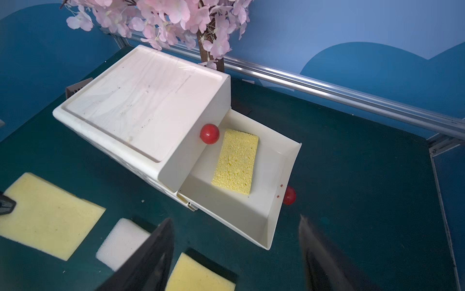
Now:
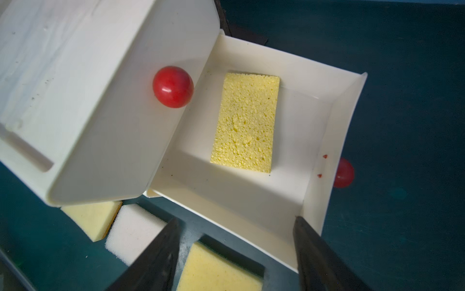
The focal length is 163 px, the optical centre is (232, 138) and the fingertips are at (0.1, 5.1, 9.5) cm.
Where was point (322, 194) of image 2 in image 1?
[277, 208]
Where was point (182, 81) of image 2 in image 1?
[216, 131]
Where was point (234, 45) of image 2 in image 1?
[235, 114]
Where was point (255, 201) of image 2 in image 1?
[237, 214]
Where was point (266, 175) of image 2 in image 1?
[246, 197]
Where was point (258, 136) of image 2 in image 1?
[243, 170]
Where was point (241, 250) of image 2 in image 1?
[220, 261]
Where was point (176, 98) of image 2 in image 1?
[211, 139]
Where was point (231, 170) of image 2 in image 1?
[224, 190]
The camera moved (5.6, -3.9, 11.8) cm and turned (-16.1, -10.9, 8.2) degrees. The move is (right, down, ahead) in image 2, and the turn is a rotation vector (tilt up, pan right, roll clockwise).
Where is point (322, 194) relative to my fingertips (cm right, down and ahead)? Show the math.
In image 1: (277, 208)
Lens distortion: small, but non-square pixels can throw off triangulation
Depth by eye ≈ 16.2 cm
Right of the camera ≈ 9.0 cm
Down from the camera ≈ 5.2 cm
Offset = (right, down, depth) - fingertips = (9.0, 5.2, 16.2) - (0.1, 5.1, 9.5) = (8.9, 0.1, 6.7) cm
Is that point where the fingertips would close? no
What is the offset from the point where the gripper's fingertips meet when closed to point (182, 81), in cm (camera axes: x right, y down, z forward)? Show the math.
In image 1: (216, 131)
Lens distortion: small
Corrected for the turn = (216, 131) rotated by (16.1, 10.9, -8.2) degrees = (243, 84)
Shift in x = 243 - 182 = 61 px
Pixels from centre = 243 - 232 = 11 px
Depth = (focal length * move right - pixels from centre * move ahead) / shift = (163 * 5.6 - 11 * 11.8) / 61 = (912.8 - 129.8) / 61 = 783 / 61 = 12.8 cm
Right of the camera ≈ -3.9 cm
Down from the camera ≈ -4.2 cm
Offset = (right, down, depth) - fingertips = (-3.9, -4.2, 12.8) - (0.1, 5.1, 9.5) = (-4.0, -9.3, 3.3) cm
Is that point where the fingertips would close? no
